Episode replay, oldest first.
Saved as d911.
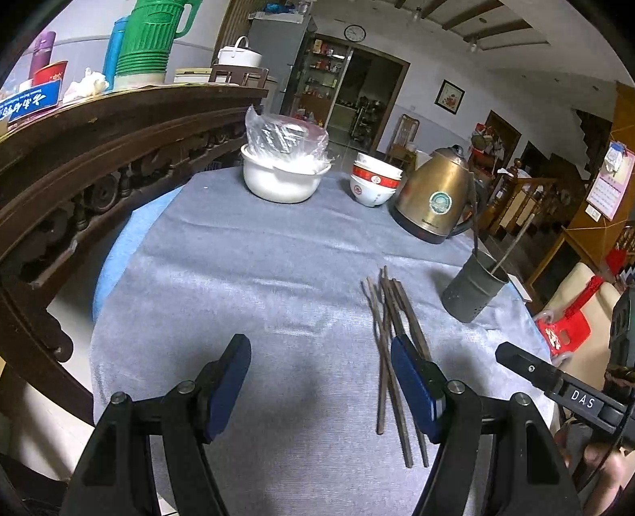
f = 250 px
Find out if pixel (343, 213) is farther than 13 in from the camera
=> Yes
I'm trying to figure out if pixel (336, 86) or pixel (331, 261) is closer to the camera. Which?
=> Pixel (331, 261)
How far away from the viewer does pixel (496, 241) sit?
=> About 98 in
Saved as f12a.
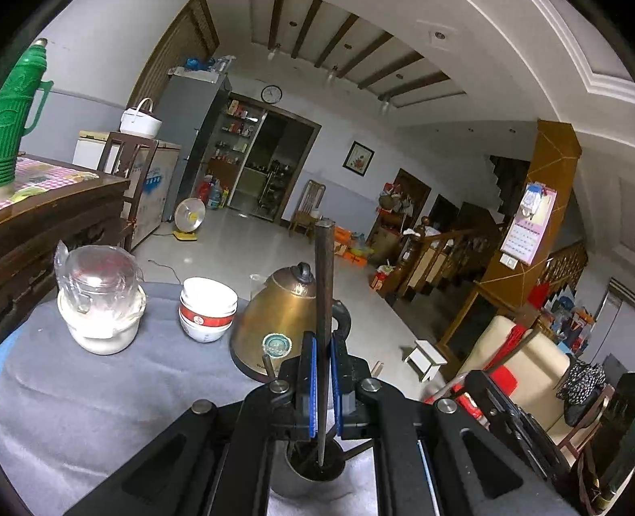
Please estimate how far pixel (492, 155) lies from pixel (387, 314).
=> About 142 in
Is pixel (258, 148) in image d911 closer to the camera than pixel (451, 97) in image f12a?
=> Yes
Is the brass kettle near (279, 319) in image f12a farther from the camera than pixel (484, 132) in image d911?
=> No
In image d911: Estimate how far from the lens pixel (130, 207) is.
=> About 12 in
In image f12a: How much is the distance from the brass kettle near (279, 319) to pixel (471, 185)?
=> About 239 in
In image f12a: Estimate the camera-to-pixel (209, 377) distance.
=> About 15 in
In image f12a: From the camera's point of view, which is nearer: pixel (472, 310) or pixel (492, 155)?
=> Pixel (472, 310)
